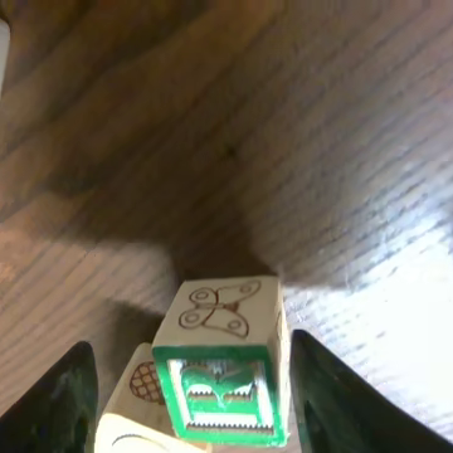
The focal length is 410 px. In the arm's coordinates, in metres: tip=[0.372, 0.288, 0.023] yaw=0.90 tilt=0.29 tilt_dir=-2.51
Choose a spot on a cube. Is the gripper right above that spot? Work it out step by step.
Cube: at (220, 345)
Where the gripper would land: (182, 373)
Offset right in the picture ≈ 0.009 m
Offset up in the picture ≈ 0.010 m
Picture right, in the arm's axes = (cos(yaw), sin(yaw)) = (cos(0.90), sin(0.90)) = (0.622, 0.783)
Picture up, in the arm's axes = (-sin(yaw), cos(yaw)) = (-0.783, 0.622)
Move = offset right × picture right + offset up × picture up = 0.009 × (0.622, 0.783) + 0.010 × (-0.783, 0.622) = (-0.002, 0.013) m
Goal = tip + move = (0.372, 0.288) + (-0.002, 0.013) = (0.370, 0.301) m
Length of the move = √((-0.002)² + 0.013²) = 0.013 m
Lined up (within 0.02 m)? 0.013 < 0.02, so yes
